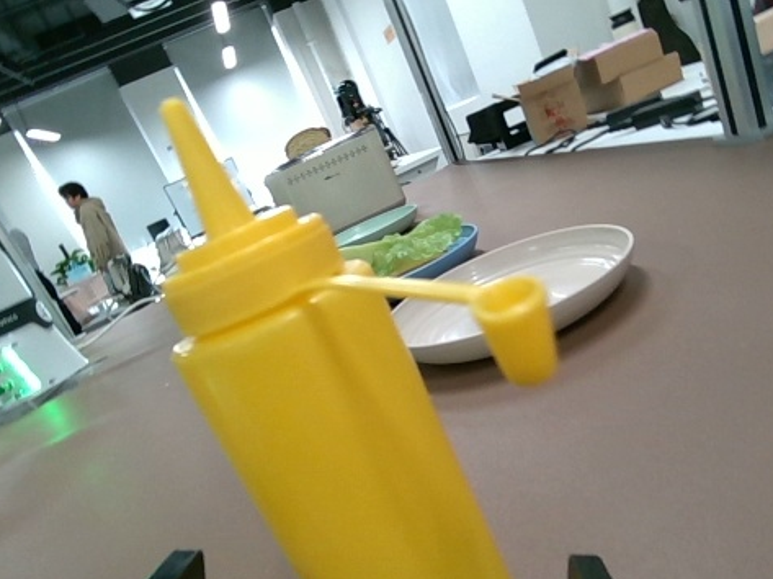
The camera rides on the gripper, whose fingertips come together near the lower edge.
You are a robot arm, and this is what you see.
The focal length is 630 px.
Is the yellow squeeze bottle located at (293, 360) leftward or rightward of the gripper?
(a) right (b) left
(b)
